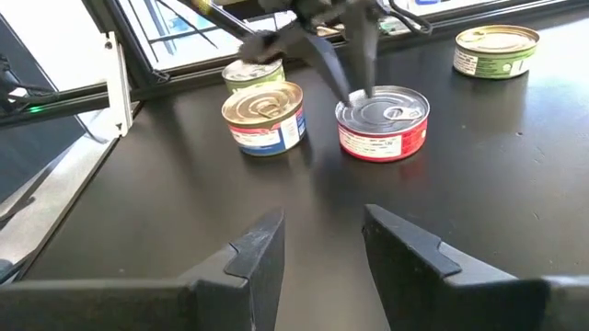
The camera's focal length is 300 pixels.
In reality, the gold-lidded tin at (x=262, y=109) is 7.5 cm wide.
